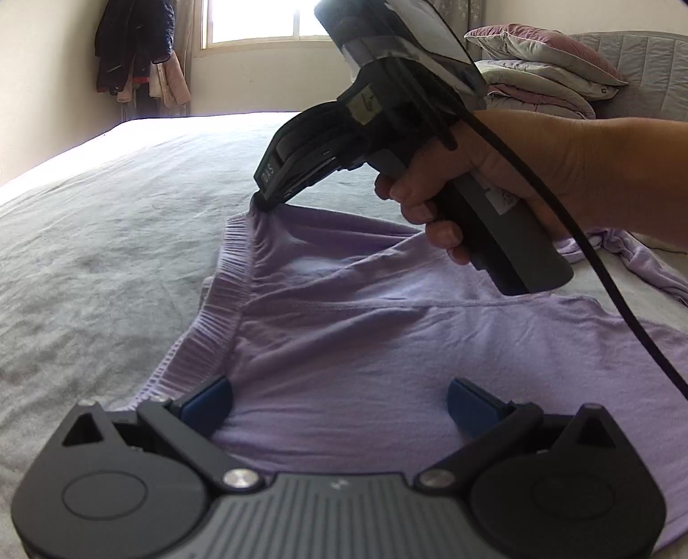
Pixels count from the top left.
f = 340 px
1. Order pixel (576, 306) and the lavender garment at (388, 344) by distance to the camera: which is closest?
the lavender garment at (388, 344)
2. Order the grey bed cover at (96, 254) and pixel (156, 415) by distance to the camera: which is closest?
pixel (156, 415)
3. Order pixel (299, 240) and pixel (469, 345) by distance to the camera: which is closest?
pixel (469, 345)
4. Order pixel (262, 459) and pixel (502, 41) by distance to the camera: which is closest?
pixel (262, 459)
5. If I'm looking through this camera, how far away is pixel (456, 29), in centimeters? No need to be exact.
about 185 cm
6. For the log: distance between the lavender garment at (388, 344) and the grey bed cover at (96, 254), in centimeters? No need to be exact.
about 26 cm
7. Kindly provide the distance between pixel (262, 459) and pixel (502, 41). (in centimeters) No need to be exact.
about 149 cm
